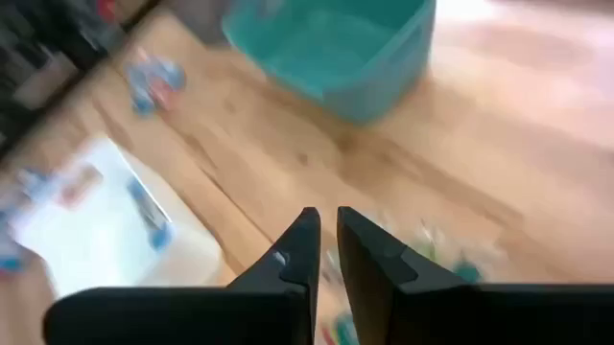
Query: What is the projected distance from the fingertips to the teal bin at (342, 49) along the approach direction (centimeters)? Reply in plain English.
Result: Roughly 26.4cm.
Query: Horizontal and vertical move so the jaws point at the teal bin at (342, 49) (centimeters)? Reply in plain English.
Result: It needs 2.8cm to the right and 5.9cm up.
